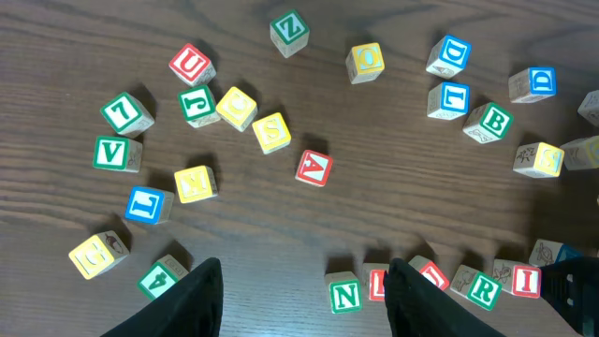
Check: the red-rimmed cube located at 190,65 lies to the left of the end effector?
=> Yes
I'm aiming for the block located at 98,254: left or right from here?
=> Left
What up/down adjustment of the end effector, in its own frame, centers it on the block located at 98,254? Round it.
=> Down: 5 inches
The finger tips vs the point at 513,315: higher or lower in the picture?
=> Higher
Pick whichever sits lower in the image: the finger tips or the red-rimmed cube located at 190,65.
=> The finger tips
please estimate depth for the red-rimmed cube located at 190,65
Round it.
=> 12 inches
